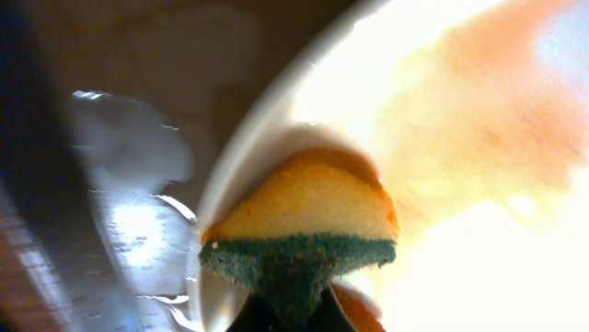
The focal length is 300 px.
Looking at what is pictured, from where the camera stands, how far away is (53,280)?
0.387ft

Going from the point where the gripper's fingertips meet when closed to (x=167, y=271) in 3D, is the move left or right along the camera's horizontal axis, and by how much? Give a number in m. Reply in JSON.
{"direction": "left", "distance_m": 0.046}

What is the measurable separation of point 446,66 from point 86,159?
104 millimetres

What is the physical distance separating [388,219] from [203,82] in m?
0.062

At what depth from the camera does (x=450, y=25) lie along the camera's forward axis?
64 millimetres

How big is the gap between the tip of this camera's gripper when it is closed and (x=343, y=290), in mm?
20

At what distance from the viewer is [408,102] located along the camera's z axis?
7.3cm

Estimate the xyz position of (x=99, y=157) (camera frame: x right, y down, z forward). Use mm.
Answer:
(-60, -3, 90)

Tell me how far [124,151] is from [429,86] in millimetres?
86

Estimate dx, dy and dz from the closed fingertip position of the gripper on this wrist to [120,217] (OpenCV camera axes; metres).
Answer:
(-0.058, -0.017, 0.005)

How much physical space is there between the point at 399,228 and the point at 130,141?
0.273 feet

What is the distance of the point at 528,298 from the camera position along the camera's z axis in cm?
9.6

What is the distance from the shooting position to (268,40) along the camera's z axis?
0.229 ft

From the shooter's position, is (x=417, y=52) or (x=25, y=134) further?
(x=25, y=134)

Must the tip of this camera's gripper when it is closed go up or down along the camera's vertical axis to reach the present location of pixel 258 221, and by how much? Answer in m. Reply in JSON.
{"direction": "up", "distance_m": 0.020}

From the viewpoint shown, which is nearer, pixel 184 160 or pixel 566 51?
pixel 566 51

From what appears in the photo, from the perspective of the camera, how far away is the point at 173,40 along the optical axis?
7.3 centimetres

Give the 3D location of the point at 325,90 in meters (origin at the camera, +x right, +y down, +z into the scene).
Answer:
(0.007, -0.018, 0.072)

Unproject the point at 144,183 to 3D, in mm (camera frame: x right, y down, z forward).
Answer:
(-47, 5, 93)

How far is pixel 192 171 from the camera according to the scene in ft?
0.294

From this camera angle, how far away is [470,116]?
2.90 inches

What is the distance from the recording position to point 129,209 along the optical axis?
0.323 ft

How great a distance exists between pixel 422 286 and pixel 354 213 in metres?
0.044

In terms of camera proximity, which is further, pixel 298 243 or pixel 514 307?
pixel 514 307

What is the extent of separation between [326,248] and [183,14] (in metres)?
0.065
